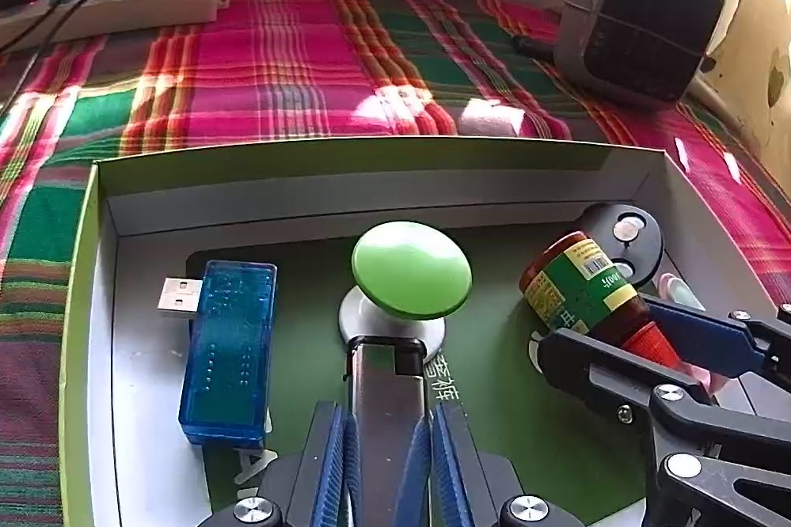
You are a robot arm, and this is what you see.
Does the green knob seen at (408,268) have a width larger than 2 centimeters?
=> Yes
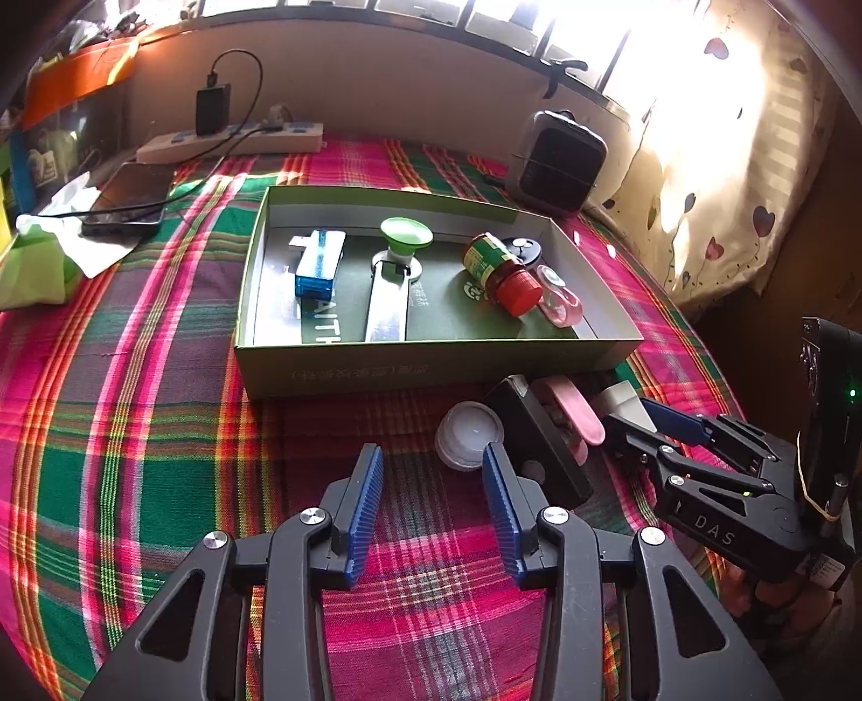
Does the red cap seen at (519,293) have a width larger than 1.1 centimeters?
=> Yes
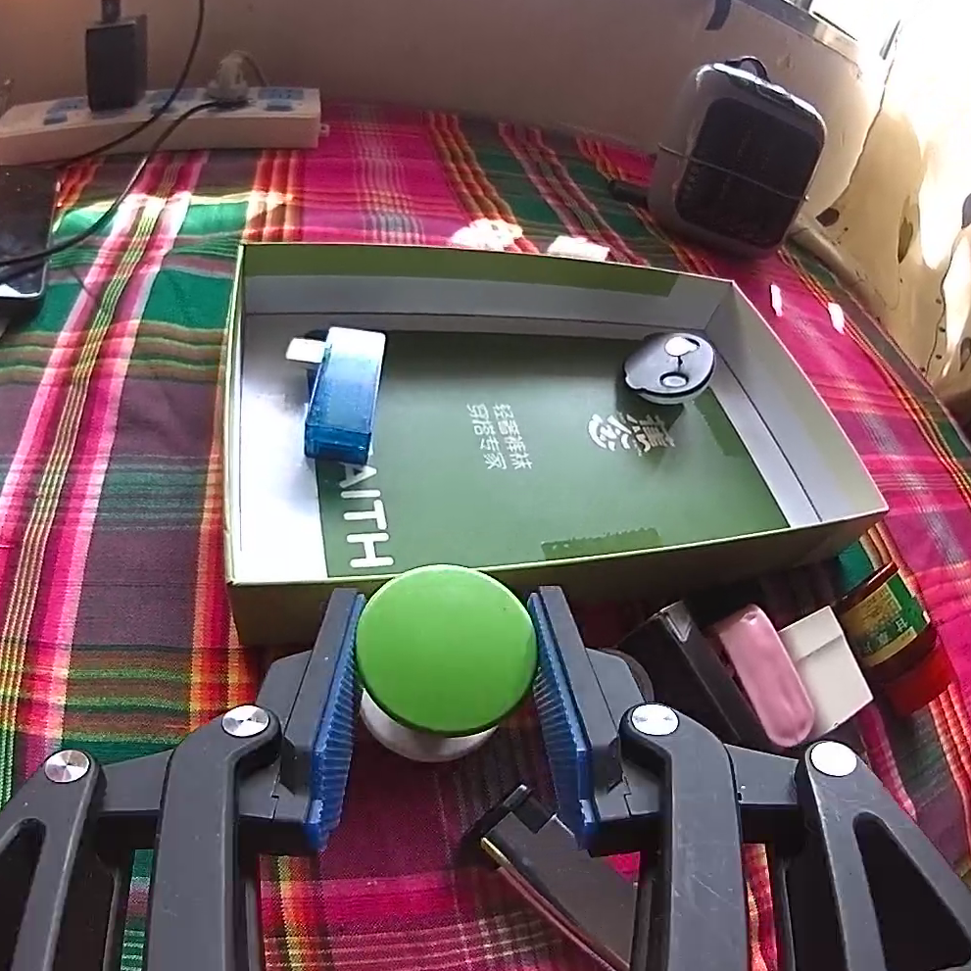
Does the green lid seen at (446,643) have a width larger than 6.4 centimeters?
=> No
